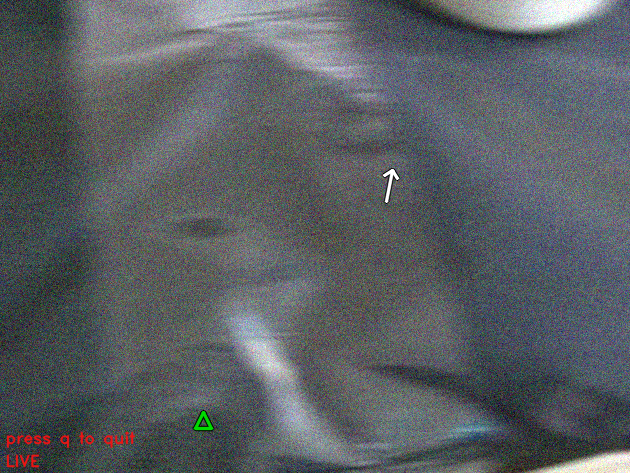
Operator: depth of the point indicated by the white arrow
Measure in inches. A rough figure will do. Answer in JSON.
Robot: {"result_in": 7}
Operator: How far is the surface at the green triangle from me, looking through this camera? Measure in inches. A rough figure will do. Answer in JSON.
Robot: {"result_in": 3}
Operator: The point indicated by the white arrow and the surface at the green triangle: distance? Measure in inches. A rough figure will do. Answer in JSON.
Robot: {"result_in": 4}
